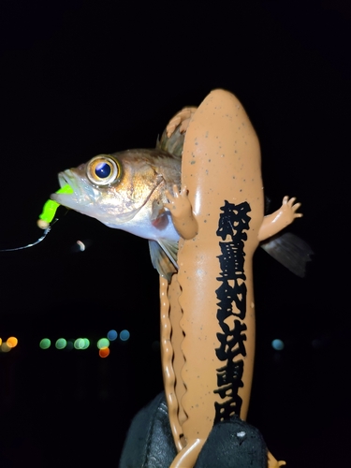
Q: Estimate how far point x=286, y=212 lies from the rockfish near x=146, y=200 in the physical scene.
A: It comes to 7.9 cm.
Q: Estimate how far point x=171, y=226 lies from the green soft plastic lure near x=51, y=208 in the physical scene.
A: It comes to 6.6 cm.
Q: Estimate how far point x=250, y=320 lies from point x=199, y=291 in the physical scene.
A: It comes to 3.2 cm.
